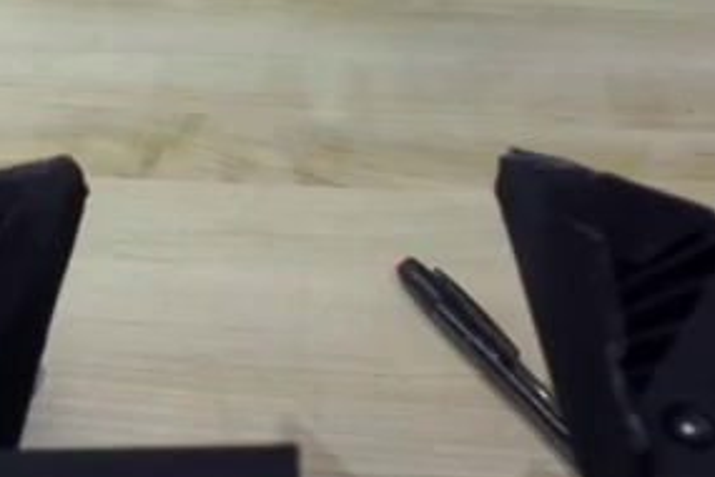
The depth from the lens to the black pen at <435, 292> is three hundred forty-six millimetres.
